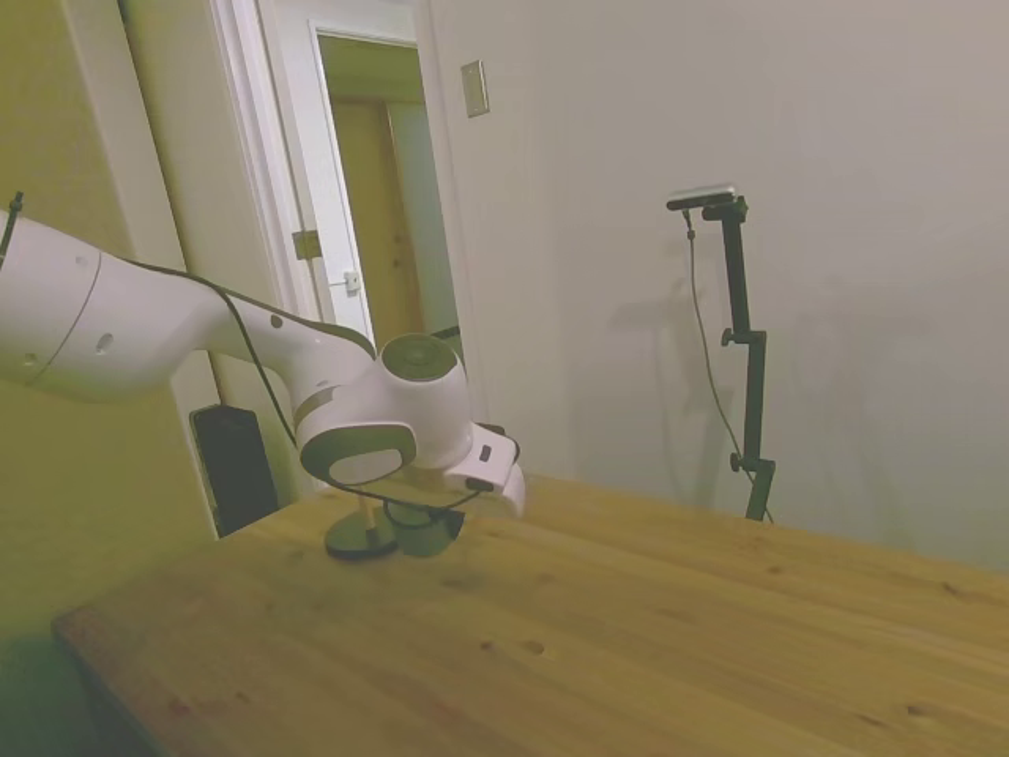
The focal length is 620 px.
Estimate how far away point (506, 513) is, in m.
0.73
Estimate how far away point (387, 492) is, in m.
0.76
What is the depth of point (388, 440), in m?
0.58
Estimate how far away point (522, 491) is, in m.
0.72
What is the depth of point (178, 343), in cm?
46.9
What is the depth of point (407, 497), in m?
0.76
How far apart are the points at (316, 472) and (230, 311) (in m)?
0.17
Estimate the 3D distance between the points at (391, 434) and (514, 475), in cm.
18.1
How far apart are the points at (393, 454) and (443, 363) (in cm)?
10.1
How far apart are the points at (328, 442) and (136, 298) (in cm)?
20.2
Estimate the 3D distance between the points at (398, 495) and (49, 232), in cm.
45.6
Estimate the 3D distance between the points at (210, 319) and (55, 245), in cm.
12.9
